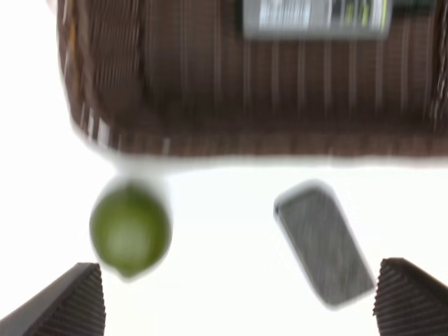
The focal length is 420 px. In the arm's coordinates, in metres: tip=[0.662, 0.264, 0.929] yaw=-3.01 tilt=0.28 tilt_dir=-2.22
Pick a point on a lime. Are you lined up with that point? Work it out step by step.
Lime: at (129, 225)
Spot straight below the gripper: (176, 152)
Gap right in the picture ≈ -0.037 m
Gap up in the picture ≈ -0.042 m
Picture right, in the arm's axes = (cos(yaw), sin(yaw)) = (cos(-3.01), sin(-3.01)) = (-0.991, -0.131)
Picture up, in the arm's axes = (-sin(yaw), cos(yaw)) = (0.131, -0.991)
Move = gap right × picture right + gap up × picture up = -0.037 × (-0.991, -0.131) + (-0.042) × (0.131, -0.991) = (0.031, 0.046) m
New position = tip + move = (0.662, 0.264) + (0.031, 0.046) = (0.693, 0.310) m
Distance to move = √(0.031² + 0.046²) = 0.055 m
Lined up (within 0.02 m)? 0.055 ≥ 0.02, so no
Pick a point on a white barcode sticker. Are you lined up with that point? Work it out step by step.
White barcode sticker: at (287, 14)
Spot straight below the gripper: (176, 152)
Gap right in the picture ≈ 0.077 m
Gap up in the picture ≈ 0.100 m
Picture right, in the arm's axes = (cos(yaw), sin(yaw)) = (cos(-3.01), sin(-3.01)) = (-0.991, -0.131)
Picture up, in the arm's axes = (-sin(yaw), cos(yaw)) = (0.131, -0.991)
Move = gap right × picture right + gap up × picture up = 0.077 × (-0.991, -0.131) + 0.100 × (0.131, -0.991) = (-0.063, -0.109) m
New position = tip + move = (0.662, 0.264) + (-0.063, -0.109) = (0.599, 0.155) m
Distance to move = √((-0.063)² + (-0.109)²) = 0.126 m
Lined up (within 0.02 m)? 0.126 ≥ 0.02, so no
